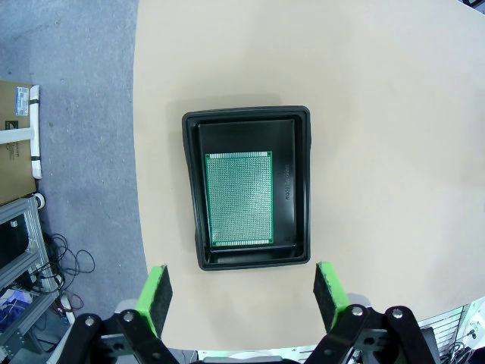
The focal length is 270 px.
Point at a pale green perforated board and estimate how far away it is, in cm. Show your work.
Location: (239, 177)
Endpoints: (238, 153), (241, 245)
Size in pixels = √((241 - 238)² + (245 - 153)²) = 92 px
True size ≈ 11.7 cm
Depth = focal length · true size / size in pixels = 270 · 11.7 / 92 = 34.3 cm
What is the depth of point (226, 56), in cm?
29.5
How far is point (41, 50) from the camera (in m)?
1.017
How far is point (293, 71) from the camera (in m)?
0.302
